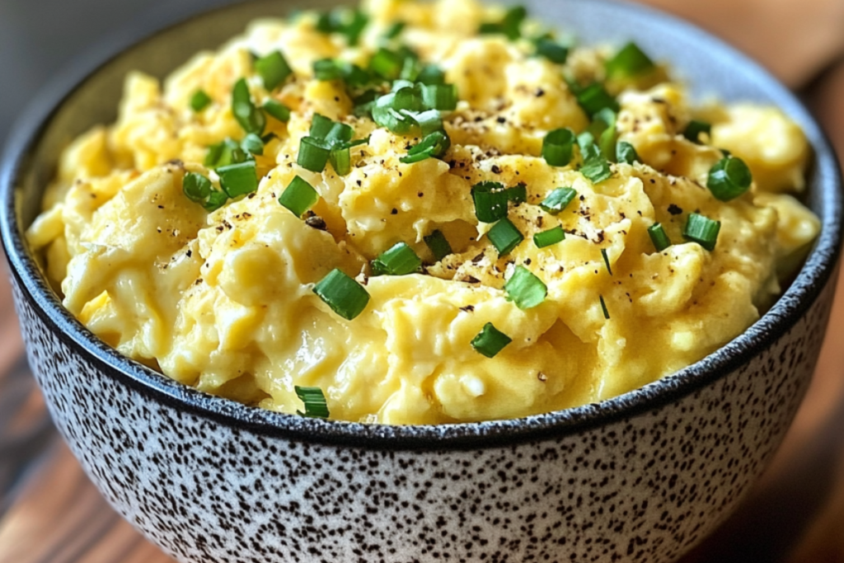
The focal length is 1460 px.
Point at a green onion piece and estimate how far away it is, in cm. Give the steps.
Pixel: (246, 109)
Edge pixels: (236, 82), (257, 134)
Span in the image = √((257 - 236)² + (134 - 82)²) = 56 px
Physical span ≈ 1.0 cm
Distance = focal length × physical span / span in the image = 1460 × 1.0 / 56 = 26.1 cm
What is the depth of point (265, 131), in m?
0.260
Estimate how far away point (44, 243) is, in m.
0.255
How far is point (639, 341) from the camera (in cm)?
22.9
